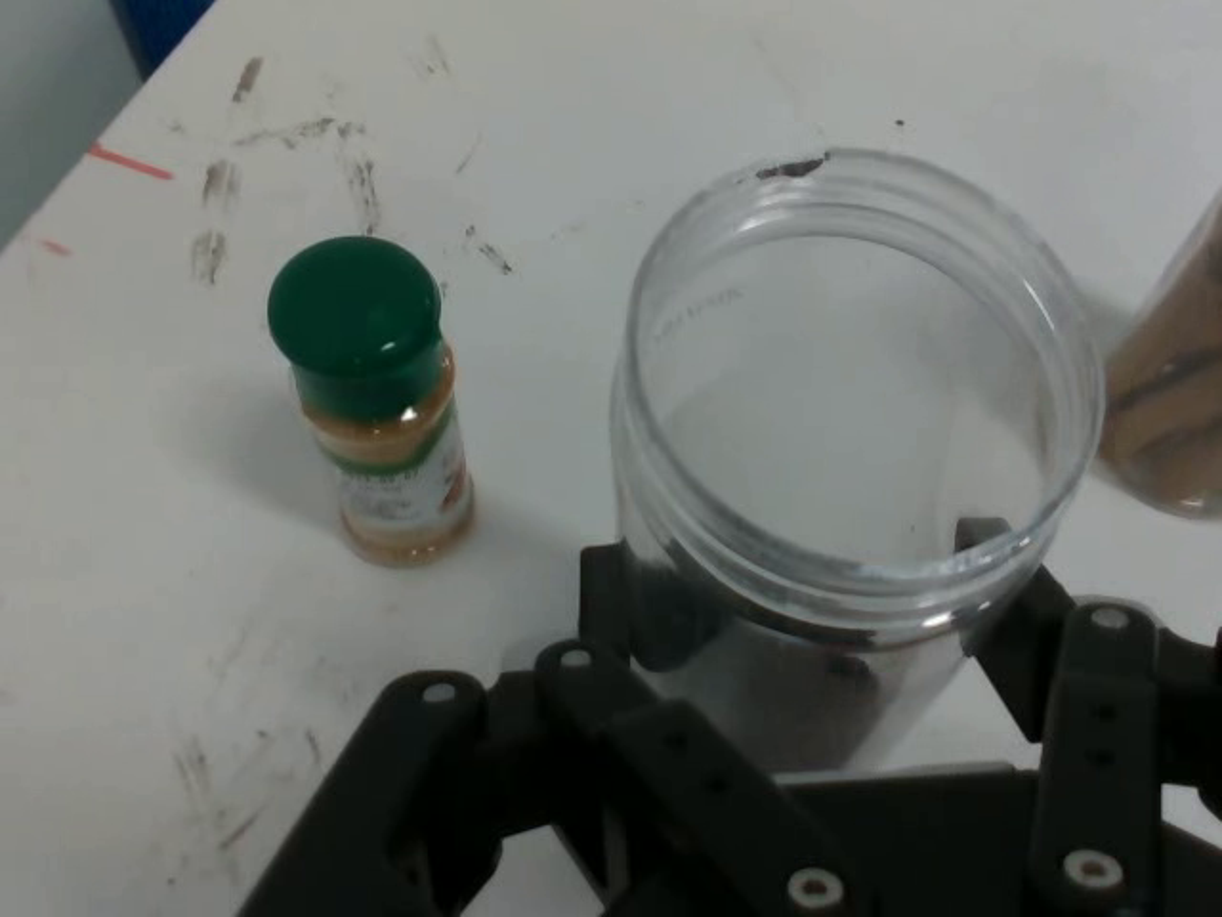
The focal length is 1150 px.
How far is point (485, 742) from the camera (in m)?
0.138
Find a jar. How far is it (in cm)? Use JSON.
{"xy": [778, 593], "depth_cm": 15.4}
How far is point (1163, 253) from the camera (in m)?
0.392
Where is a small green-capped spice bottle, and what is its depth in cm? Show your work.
Location: (354, 304)
Endpoints: (312, 425), (453, 371)
Span in the image = √((453 − 312)² + (425 − 371)²) = 151 px
True span ≈ 3.4 cm
Distance = focal length × true span ÷ span in the image = 1150 × 3.4 ÷ 151 = 25.9 cm
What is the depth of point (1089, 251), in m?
0.391
